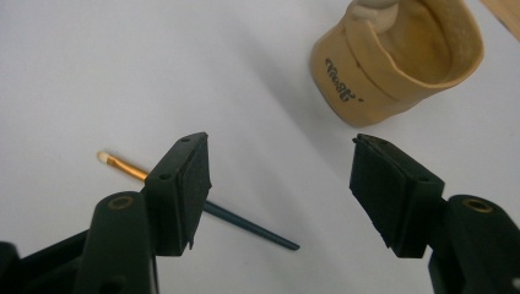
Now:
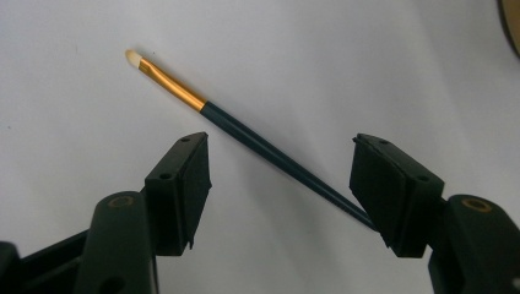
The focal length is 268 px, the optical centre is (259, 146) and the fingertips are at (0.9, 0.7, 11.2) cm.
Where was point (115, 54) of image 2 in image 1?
[89, 156]
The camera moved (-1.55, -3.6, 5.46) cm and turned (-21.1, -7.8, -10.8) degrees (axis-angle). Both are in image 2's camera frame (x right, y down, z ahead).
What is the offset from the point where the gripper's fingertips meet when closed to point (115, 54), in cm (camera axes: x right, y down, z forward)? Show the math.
In image 1: (89, 156)
Lens distortion: small
With the camera's turn undone = (89, 156) rotated by (21.1, 7.8, 10.8) degrees = (136, 28)
Disparity in y = 28 − 54 = -26 px
Pixels from centre = 28 − 146 = -118 px
Depth = (focal length × move down − pixels from centre × move ahead) / disparity = (268 × (-3.6) − (-118) × 5.46) / (-26) = (-964.8 − (-644.28)) / (-26) = -320.52 / (-26) = 12.3 cm
Right of the camera = (x − centre x) × depth / focal length = (115 − 259) × 12.3 / 268 = -6.6 cm
Down from the camera = (y − centre y) × depth / focal length = (54 − 146) × 12.3 / 268 = -4.2 cm
Offset = (right, down, depth) − fingertips = (-6.6, -4.2, 12.3) − (0.9, 0.7, 11.2) = (-7.5, -4.9, 1.1) cm
Between the fingers? no
